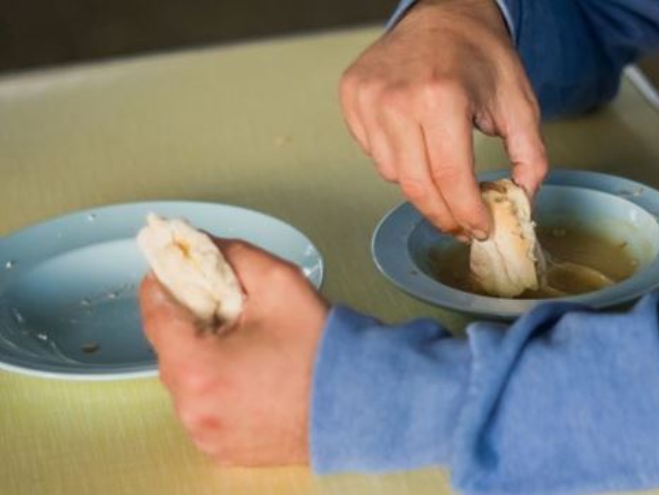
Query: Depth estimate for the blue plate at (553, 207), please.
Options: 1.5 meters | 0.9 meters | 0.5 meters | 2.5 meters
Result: 1.5 meters
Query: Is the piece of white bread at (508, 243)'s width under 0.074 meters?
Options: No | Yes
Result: Yes
